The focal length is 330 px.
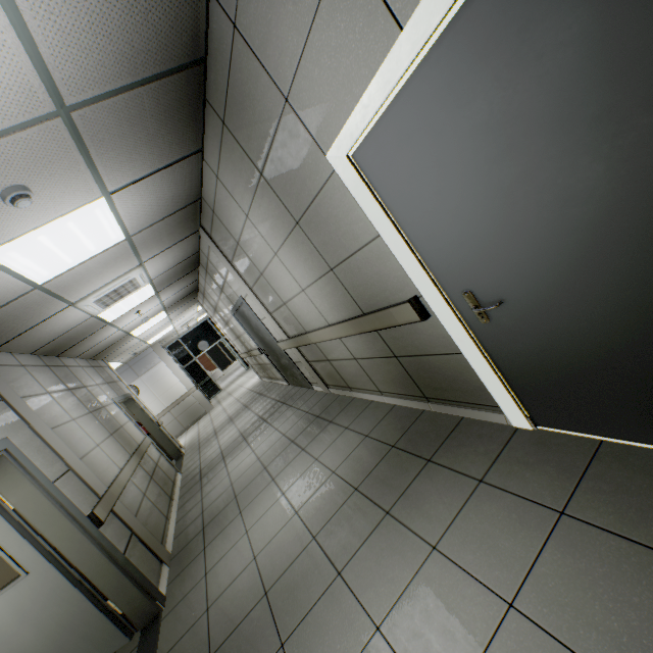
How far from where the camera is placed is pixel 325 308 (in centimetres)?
346

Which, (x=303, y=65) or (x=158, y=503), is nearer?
(x=303, y=65)

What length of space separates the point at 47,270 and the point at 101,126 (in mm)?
1836

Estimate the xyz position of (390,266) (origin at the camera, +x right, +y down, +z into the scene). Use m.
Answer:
(0.43, -0.41, 2.23)

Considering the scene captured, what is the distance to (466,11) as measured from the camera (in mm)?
1077

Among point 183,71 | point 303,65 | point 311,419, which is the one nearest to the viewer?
point 303,65

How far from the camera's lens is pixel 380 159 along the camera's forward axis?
171 cm

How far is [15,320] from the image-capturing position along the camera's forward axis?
369 cm

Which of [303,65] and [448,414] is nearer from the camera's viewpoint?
[303,65]

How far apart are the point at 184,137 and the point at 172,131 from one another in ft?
0.56

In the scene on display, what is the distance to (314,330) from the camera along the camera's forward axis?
4004mm

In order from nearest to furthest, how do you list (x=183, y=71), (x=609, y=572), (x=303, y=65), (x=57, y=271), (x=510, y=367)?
(x=609, y=572) < (x=303, y=65) < (x=510, y=367) < (x=183, y=71) < (x=57, y=271)

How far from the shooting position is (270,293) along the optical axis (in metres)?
4.50

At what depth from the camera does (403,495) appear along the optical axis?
2400 millimetres

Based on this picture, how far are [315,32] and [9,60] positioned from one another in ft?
4.68

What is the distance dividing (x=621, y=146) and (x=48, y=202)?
334 cm

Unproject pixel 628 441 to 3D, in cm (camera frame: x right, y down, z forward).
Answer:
(154, 59, 167)

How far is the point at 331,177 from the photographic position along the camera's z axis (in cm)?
210

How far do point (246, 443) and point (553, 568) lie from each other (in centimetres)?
531

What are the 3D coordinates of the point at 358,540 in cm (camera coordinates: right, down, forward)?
(23, 151, 231)

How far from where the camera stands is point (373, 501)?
2.55 metres

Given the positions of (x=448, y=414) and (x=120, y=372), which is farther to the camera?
(x=120, y=372)

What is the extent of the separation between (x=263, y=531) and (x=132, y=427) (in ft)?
15.8
